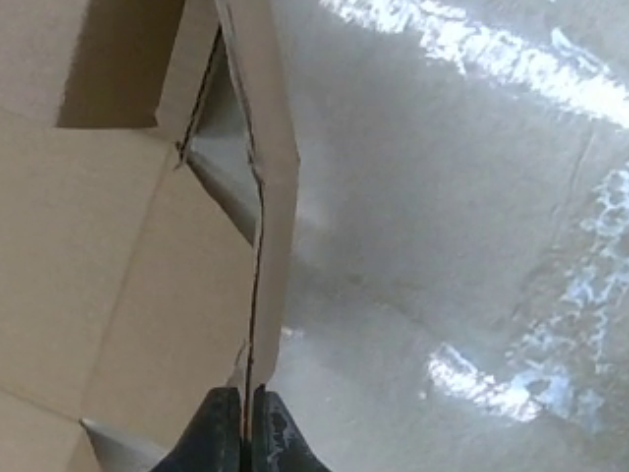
Please report the distance between the lens and pixel (97, 347). Answer: ~218 mm
What distance separates pixel (344, 441) from the camera? Answer: ~226 mm
So how far away from us is pixel (515, 229) in this picture? Answer: ~211 mm
distance camera pixel (341, 449) Answer: ~226 mm
Find the distance between pixel (170, 189) and the camera. Answer: ~210 mm
